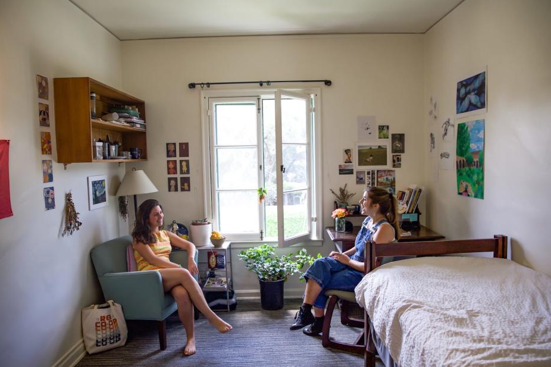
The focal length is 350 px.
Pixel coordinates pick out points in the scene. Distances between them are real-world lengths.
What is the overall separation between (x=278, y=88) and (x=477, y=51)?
1.62 m

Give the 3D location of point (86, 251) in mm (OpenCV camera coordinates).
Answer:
(-1483, 533, 2792)

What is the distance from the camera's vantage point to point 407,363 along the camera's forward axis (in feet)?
5.06

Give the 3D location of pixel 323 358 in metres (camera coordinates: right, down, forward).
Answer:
(0.34, 1.24, 2.50)

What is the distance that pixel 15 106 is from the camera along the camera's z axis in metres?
2.12

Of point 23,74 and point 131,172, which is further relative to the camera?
point 131,172

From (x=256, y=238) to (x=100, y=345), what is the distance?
1639mm

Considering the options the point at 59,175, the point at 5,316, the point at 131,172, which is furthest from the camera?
the point at 131,172

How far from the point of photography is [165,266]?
2845mm

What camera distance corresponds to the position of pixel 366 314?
7.35ft

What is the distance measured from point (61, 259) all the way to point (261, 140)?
6.58ft

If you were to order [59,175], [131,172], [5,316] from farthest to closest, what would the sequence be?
[131,172] → [59,175] → [5,316]

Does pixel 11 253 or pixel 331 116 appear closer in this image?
pixel 11 253

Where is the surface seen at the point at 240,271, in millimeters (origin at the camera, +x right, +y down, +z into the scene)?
(-365, 911, 3659)

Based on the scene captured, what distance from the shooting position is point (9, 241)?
6.63ft

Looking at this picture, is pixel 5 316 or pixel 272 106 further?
pixel 272 106

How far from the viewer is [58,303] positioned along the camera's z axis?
2429 millimetres

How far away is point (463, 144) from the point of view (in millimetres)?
2809

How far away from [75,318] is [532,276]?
3024mm

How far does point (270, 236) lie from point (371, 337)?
1.69 meters

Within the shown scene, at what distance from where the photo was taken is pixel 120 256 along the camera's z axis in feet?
9.72

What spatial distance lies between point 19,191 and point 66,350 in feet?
3.88

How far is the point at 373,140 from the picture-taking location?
3549 millimetres
